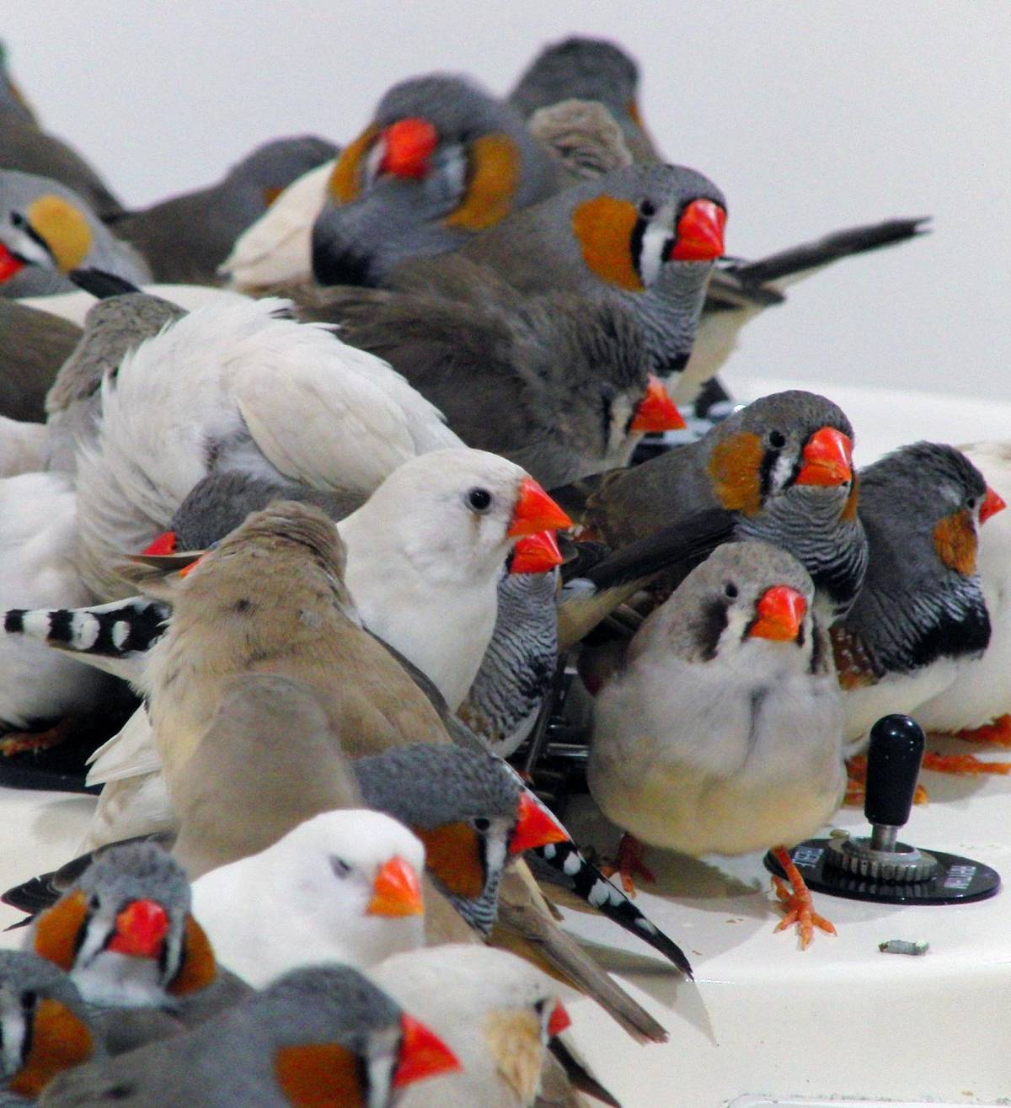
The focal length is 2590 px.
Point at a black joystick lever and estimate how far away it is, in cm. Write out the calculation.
Location: (883, 844)
Opposite edges: (871, 729), (901, 902)
Size in pixels = sqrt((901 - 871)**2 + (902 - 729)**2) = 176 px
Real size ~ 2.5 cm
Depth = focal length * real size / size in pixels = 2590 * 2.5 / 176 = 36.8 cm
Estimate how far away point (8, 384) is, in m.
0.437
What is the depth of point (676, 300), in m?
0.459
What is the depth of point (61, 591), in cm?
40.1
